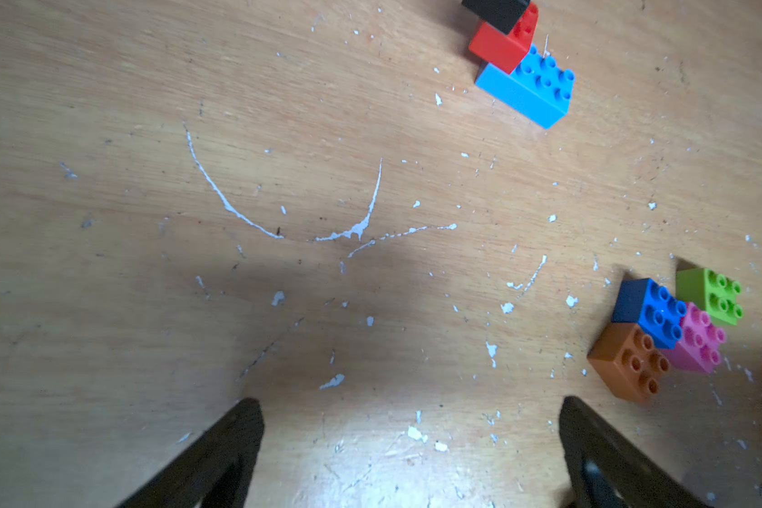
1. If I wanted my jaws lined up with the green brick, how far would I slide sideways?
0.221 metres right
2. how far ahead of the gripper tips is the green brick along its axis
0.115 metres
